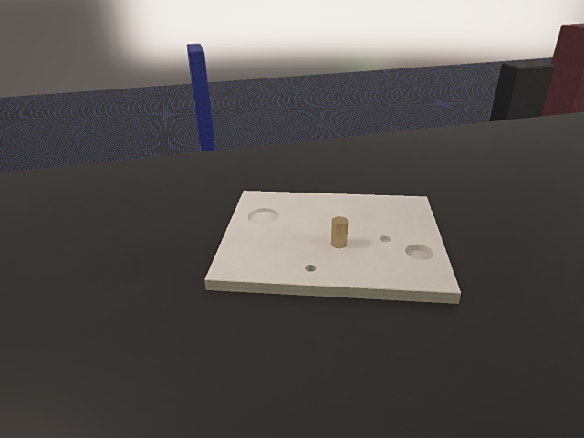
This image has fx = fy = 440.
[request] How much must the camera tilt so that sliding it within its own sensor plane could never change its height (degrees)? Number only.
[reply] 60
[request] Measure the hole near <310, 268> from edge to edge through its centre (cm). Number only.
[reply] 0.7
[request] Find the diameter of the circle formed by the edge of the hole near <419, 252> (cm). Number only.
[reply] 1.9
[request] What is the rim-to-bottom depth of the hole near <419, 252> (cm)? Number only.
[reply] 0.5
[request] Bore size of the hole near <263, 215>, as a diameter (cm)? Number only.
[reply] 2.4
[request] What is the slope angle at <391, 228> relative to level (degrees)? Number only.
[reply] 0
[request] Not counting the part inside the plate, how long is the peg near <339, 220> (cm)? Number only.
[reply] 1.9
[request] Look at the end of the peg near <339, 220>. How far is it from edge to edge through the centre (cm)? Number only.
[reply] 1.1
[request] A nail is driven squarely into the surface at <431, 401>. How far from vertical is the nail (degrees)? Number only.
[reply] 0
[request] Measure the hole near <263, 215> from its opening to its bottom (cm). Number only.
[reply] 0.3
